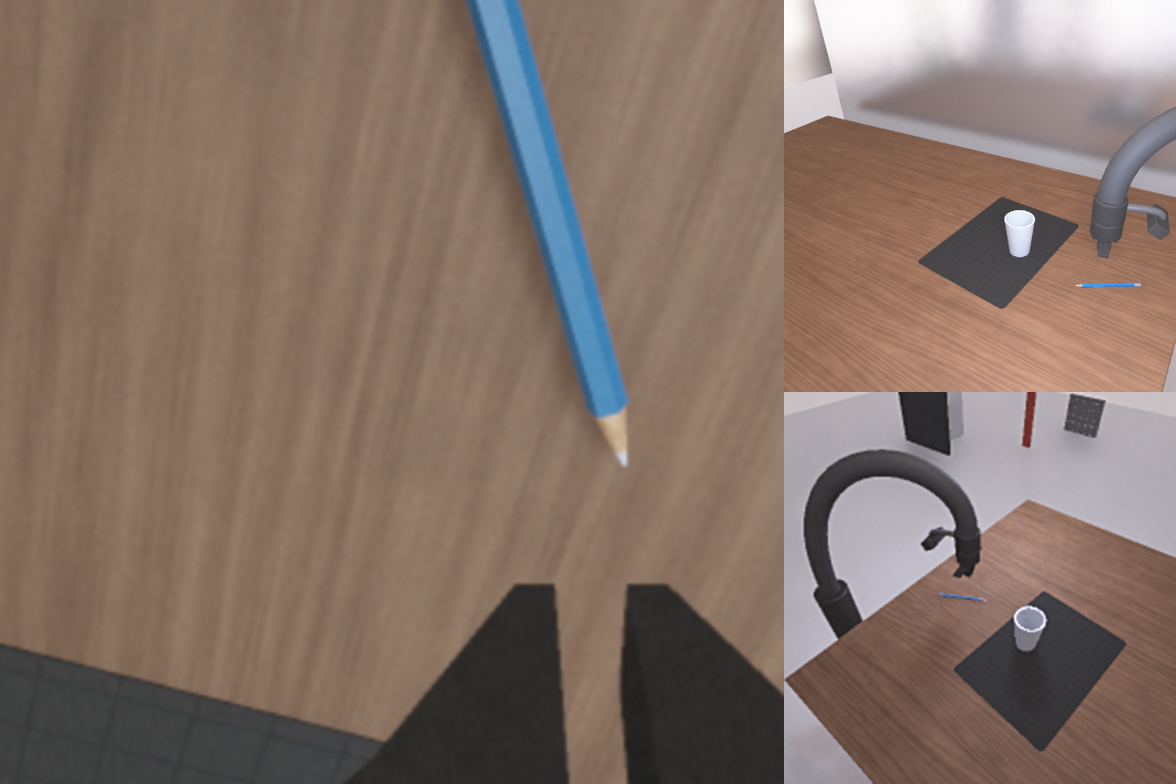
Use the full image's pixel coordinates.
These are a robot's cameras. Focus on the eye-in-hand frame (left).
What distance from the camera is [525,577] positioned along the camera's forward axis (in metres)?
0.224

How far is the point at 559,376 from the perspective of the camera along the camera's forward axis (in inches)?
7.82

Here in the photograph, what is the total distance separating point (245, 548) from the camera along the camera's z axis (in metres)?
0.227

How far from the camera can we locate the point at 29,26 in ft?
0.574

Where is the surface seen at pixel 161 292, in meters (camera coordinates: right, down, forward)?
(-0.038, -0.017, 0.197)

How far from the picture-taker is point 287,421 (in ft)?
0.687

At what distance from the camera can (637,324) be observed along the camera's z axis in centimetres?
19.2

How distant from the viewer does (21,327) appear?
0.204m

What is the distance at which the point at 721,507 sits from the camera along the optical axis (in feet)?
0.692
